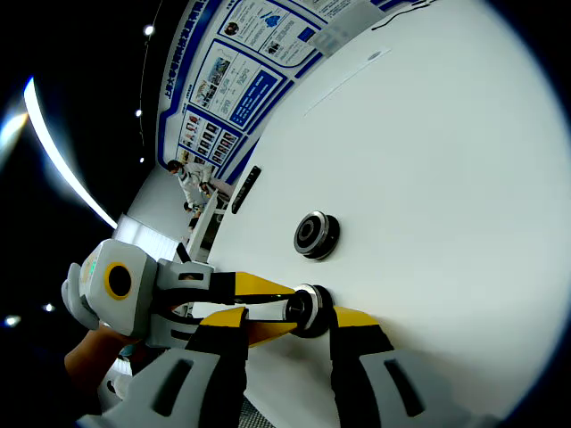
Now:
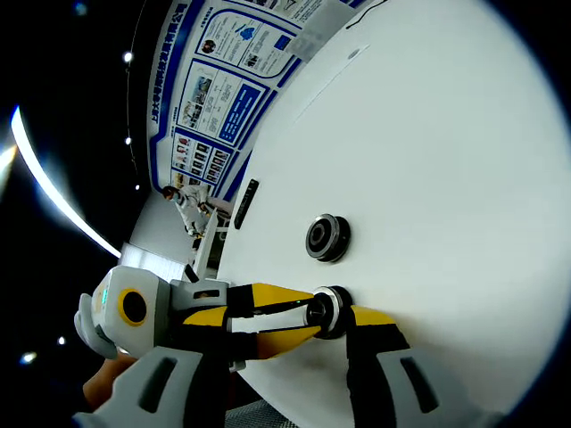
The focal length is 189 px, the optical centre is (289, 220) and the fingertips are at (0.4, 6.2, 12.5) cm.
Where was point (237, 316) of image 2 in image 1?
[218, 302]
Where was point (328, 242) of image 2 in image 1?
[316, 239]
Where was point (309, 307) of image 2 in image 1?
[289, 302]
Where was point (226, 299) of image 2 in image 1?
[209, 283]
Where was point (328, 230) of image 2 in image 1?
[317, 228]
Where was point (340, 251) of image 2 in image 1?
[327, 249]
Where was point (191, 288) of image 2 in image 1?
[177, 269]
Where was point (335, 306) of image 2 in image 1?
[315, 306]
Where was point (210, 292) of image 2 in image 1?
[195, 275]
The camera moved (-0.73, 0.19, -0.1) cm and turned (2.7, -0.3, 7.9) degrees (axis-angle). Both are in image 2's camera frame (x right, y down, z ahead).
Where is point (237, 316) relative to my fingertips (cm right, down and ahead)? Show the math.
Same point in image 1: (218, 302)
Lens distortion: too large to triangulate
Depth by eye: about 13.6 cm
Right of the camera: about -4.2 cm
Down from the camera: about 7.8 cm
From the fingertips = (right, down, depth) - fingertips = (-4.2, 7.8, 13.6) - (0.4, 6.2, 12.5) = (-4.6, 1.6, 1.1) cm
Between the fingers? maybe
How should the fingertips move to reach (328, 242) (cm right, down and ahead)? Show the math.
Same point in image 1: (316, 239)
Lens distortion: small
Without the rotation = (316, 239) rotated by (-2.7, 0.3, -7.9) degrees = (320, 244)
Shift in x = 320 - 328 = -8 px, too small to triangulate
Depth by eye: about 15.3 cm
Right of the camera = (x - centre x) * depth / focal length = (328 - 289) * 15.3 / 189 = 3.2 cm
Down from the camera = (y - centre y) * depth / focal length = (242 - 220) * 15.3 / 189 = 1.8 cm
From the fingertips = (right, down, depth) - fingertips = (3.2, 1.8, 15.3) - (0.4, 6.2, 12.5) = (2.8, -4.4, 2.8) cm
Between the fingers? no
